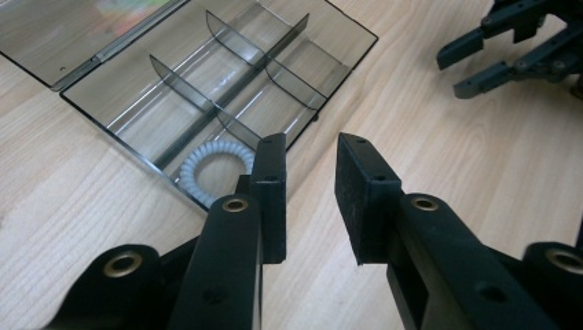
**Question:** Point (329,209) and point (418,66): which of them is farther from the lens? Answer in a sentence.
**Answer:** It would be point (418,66).

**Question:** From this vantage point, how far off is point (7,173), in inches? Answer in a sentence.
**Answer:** It's about 7.4 in away.

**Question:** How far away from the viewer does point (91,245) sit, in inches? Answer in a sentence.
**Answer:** I'd say 7.3 in.

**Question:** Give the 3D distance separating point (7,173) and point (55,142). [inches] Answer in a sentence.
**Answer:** My estimate is 1.3 in.

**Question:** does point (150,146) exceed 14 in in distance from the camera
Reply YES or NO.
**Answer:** NO

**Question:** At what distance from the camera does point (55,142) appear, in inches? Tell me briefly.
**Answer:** Roughly 7.9 in from the viewpoint.

